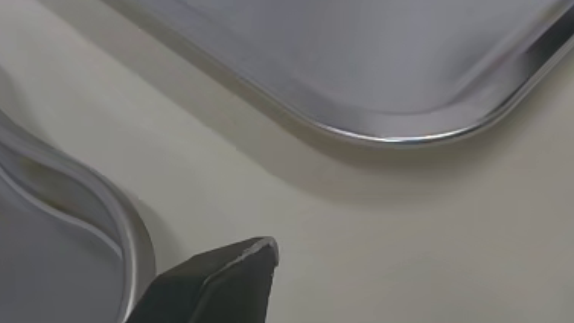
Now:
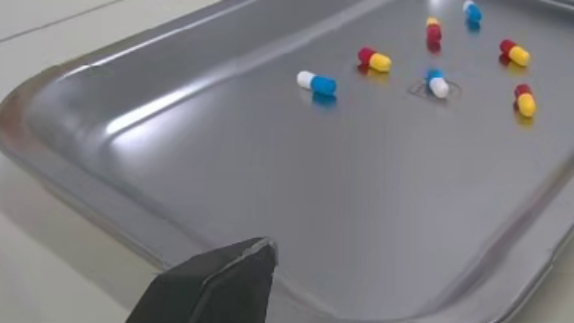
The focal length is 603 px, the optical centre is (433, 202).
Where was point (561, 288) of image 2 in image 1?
[541, 105]
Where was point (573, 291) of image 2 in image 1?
[551, 108]
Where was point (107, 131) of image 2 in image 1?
out of view
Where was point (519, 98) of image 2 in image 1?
out of view
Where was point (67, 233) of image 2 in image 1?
[101, 20]
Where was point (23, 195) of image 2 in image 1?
out of view
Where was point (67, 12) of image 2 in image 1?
out of view
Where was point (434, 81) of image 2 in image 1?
out of view
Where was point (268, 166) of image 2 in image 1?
out of view
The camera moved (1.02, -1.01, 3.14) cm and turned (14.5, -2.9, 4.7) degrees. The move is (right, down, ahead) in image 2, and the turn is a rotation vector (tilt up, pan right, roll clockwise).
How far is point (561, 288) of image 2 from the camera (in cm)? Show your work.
Same point in image 1: (541, 105)
Lens distortion: small
Corrected for the turn = (541, 105) rotated by (-14.5, 2.9, -4.7) degrees = (570, 248)
Parallax in y = 248 − 288 = -40 px
Pixels from centre = 248 − 202 = 46 px
Depth = (focal length × move down − pixels from centre × move ahead) ÷ parallax = (603 × (-1.01) − 46 × 3.14) ÷ (-40) = (-609.03 − 144.44) ÷ (-40) = -753.47 ÷ (-40) = 18.8 cm
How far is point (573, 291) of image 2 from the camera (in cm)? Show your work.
Same point in image 1: (551, 108)
Lens distortion: small
Corrected for the turn = (551, 108) rotated by (-14.5, 2.9, -4.7) degrees = (580, 251)
Parallax in y = 251 − 291 = -40 px
Pixels from centre = 251 − 202 = 49 px
Depth = (focal length × move down − pixels from centre × move ahead) ÷ parallax = (603 × (-1.01) − 49 × 3.14) ÷ (-40) = (-609.03 − 153.86) ÷ (-40) = -762.89 ÷ (-40) = 19.1 cm
